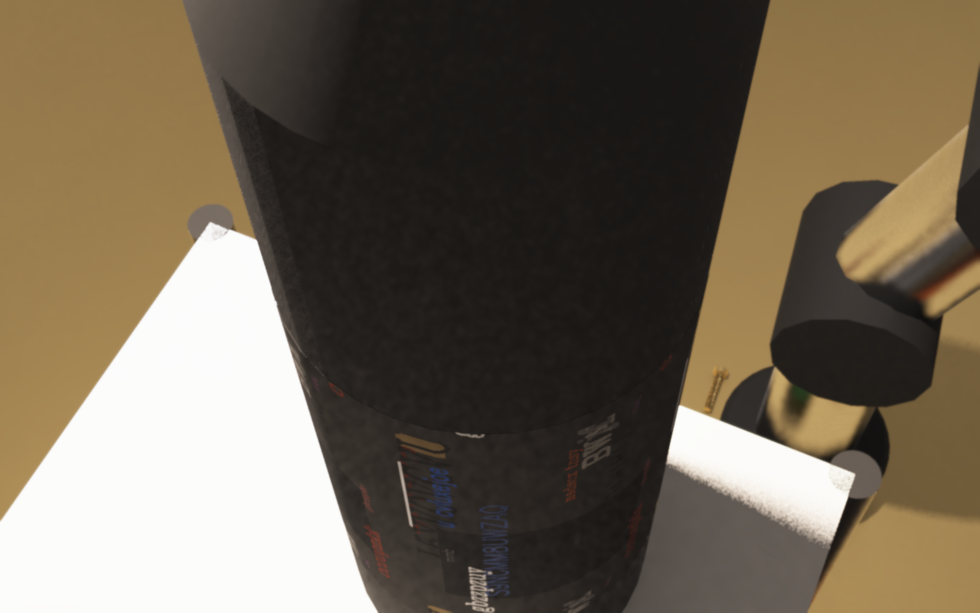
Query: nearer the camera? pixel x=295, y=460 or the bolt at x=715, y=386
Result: pixel x=295, y=460
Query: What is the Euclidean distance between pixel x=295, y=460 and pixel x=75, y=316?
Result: 558 millimetres
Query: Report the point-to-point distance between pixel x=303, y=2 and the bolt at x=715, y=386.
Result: 725 millimetres
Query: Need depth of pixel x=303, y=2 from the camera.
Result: 164 millimetres
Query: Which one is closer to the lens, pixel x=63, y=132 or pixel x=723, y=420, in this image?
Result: pixel x=723, y=420
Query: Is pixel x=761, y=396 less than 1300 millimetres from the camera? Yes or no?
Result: yes
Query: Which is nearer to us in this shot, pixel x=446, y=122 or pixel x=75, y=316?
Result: pixel x=446, y=122
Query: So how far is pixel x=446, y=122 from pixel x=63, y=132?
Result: 900 millimetres
